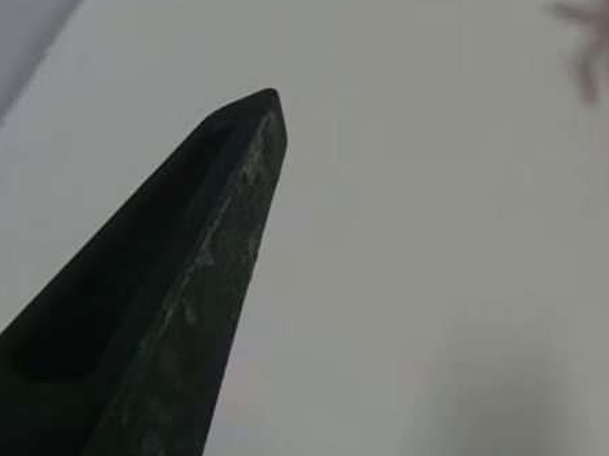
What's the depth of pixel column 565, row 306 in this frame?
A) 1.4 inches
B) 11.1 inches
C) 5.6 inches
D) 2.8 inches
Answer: B
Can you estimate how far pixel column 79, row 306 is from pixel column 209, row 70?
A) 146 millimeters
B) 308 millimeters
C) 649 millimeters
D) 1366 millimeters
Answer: B
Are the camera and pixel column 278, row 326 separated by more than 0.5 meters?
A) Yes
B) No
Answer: B
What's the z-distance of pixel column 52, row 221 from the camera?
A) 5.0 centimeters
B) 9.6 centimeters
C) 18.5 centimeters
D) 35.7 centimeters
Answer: D
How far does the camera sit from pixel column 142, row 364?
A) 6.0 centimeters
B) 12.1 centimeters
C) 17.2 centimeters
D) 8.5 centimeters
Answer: D
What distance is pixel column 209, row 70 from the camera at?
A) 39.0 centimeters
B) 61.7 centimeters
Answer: A
